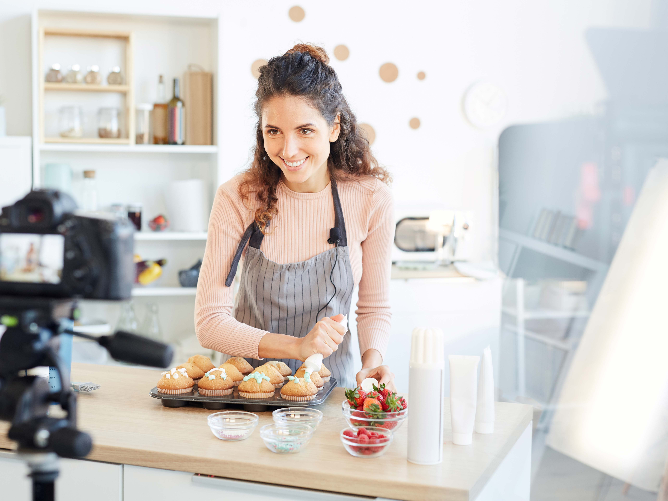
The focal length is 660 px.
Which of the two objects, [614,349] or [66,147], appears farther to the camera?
[614,349]

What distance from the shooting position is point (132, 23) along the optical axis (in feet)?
10.5

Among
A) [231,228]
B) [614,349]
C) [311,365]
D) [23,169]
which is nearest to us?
[311,365]

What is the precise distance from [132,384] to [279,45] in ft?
7.53

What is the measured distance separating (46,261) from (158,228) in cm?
256

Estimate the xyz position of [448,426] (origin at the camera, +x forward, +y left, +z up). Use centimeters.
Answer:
(134, -23, -36)

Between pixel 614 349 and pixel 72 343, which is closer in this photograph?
pixel 72 343

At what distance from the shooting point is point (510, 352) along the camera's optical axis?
381 cm

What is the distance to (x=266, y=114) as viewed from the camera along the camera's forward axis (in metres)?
1.61

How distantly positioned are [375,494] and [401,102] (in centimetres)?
283

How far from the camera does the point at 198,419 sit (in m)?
1.34

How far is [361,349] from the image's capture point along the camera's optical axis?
178 centimetres

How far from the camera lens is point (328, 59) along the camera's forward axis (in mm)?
1694

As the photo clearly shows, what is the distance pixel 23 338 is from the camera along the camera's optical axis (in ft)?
2.26

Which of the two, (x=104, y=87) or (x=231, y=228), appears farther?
(x=104, y=87)

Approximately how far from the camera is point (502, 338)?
12.6 feet

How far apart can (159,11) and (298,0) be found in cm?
76

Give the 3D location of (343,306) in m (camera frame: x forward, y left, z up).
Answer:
(1.81, -0.03, -0.16)

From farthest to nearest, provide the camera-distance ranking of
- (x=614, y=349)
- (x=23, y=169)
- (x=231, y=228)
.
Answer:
(x=614, y=349) → (x=23, y=169) → (x=231, y=228)

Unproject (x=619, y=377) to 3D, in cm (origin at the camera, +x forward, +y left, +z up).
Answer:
(343, -148, -66)

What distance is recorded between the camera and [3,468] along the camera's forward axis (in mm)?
1278

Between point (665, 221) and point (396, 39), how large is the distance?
1.69m

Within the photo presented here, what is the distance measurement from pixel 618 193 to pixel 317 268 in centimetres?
248
